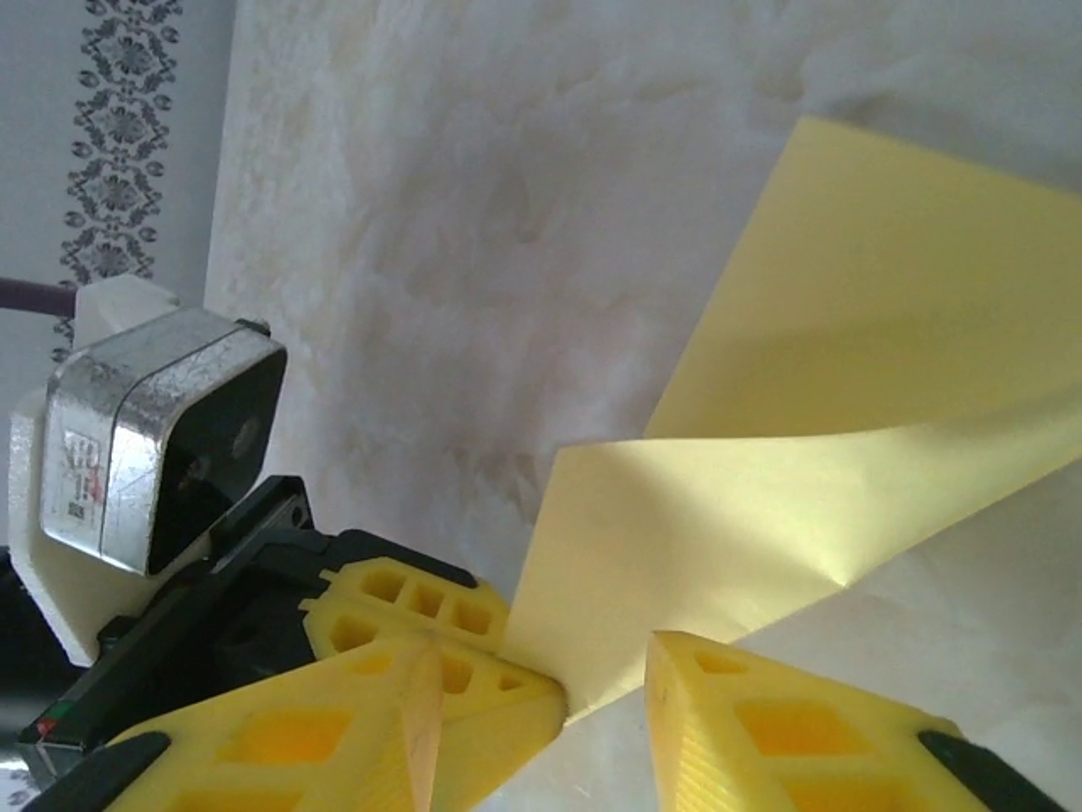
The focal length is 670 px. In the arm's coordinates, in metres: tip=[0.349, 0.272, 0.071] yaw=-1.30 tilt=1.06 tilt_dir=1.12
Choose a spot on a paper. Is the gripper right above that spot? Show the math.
Paper: at (876, 379)
Where the gripper would land: (768, 627)
Gap right in the image ≈ 0.027 m
Gap up in the image ≈ 0.042 m
Image right, in the arm's axes = (cos(yaw), sin(yaw)) = (cos(-1.30), sin(-1.30)) = (0.267, -0.964)
Image up, in the arm's axes = (-sin(yaw), cos(yaw)) = (0.964, 0.267)
Move = gap right × image right + gap up × image up = 0.027 × (0.267, -0.964) + 0.042 × (0.964, 0.267) = (0.048, -0.015) m
Target = tip + move = (0.349, 0.272) + (0.048, -0.015) = (0.397, 0.257) m
Distance to move = √(0.048² + (-0.015)²) = 0.050 m
Lined up (within 0.02 m)? 0.050 ≥ 0.02, so no
